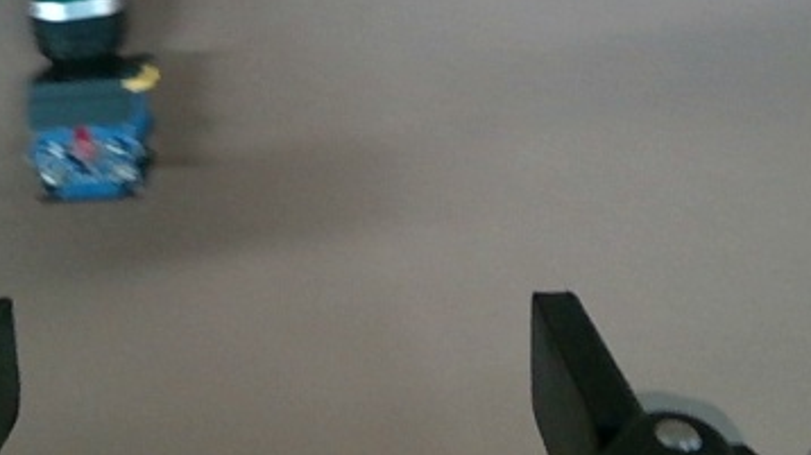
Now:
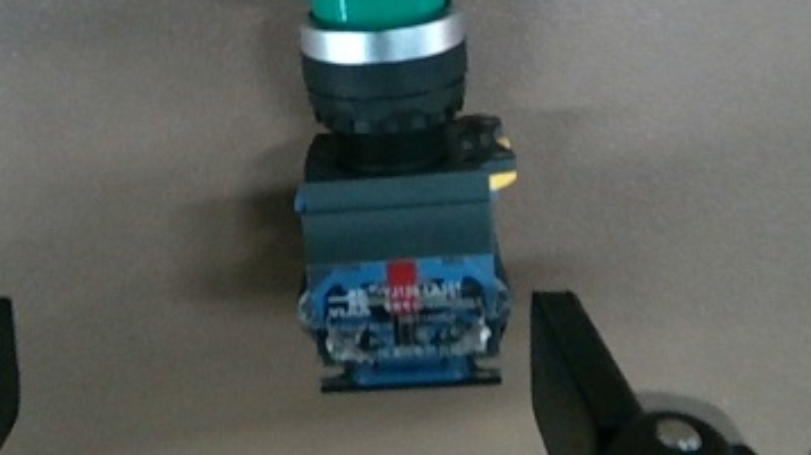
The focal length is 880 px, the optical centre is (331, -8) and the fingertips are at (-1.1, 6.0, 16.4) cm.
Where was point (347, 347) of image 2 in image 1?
[52, 176]
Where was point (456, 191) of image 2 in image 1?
[114, 89]
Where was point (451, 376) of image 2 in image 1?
[113, 194]
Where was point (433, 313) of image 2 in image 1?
[100, 157]
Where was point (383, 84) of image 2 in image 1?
[71, 31]
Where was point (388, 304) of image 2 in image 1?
[74, 152]
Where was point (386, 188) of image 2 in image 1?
[74, 87]
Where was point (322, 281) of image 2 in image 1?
[37, 140]
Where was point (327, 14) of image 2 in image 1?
out of view
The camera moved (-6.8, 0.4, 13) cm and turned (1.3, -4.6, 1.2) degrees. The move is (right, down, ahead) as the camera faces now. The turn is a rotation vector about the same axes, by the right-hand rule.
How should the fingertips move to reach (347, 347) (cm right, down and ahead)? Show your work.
Same point in image 1: (52, 176)
Lens distortion: small
With the camera's turn undone = (52, 176) rotated by (-1.3, 4.6, -1.2) degrees = (131, 198)
Disparity in x = 131 - 347 = -216 px
Pixels from centre = 131 - 331 = -200 px
Depth = (focal length * move right - pixels from centre * move ahead) / disparity = (880 * (-6.8) - (-200) * 13) / (-216) = (-5984 - (-2600)) / (-216) = -3384 / (-216) = 15.7 cm
Right of the camera = (x - centre x) * depth / focal length = (347 - 331) * 15.7 / 880 = 0.3 cm
Down from the camera = (y - centre y) * depth / focal length = (347 - (-8)) * 15.7 / 880 = 6.3 cm
From the fingertips = (right, down, depth) - fingertips = (0.3, 6.3, 15.7) - (-1.1, 6.0, 16.4) = (1.4, 0.3, -0.7) cm
Between the fingers? yes
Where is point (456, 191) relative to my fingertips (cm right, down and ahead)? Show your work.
Same point in image 1: (114, 89)
Lens distortion: small
With the camera's turn undone = (114, 89) rotated by (-1.3, 4.6, -1.2) degrees = (189, 111)
Disparity in x = 189 - 456 = -267 px
Pixels from centre = 189 - 331 = -142 px
Depth = (focal length * move right - pixels from centre * move ahead) / disparity = (880 * (-6.8) - (-142) * 13) / (-267) = (-5984 - (-1846)) / (-267) = -4138 / (-267) = 15.5 cm
Right of the camera = (x - centre x) * depth / focal length = (456 - 331) * 15.5 / 880 = 2.2 cm
Down from the camera = (y - centre y) * depth / focal length = (191 - (-8)) * 15.5 / 880 = 3.5 cm
From the fingertips = (right, down, depth) - fingertips = (2.2, 3.5, 15.5) - (-1.1, 6.0, 16.4) = (3.3, -2.5, -0.9) cm
Between the fingers? no
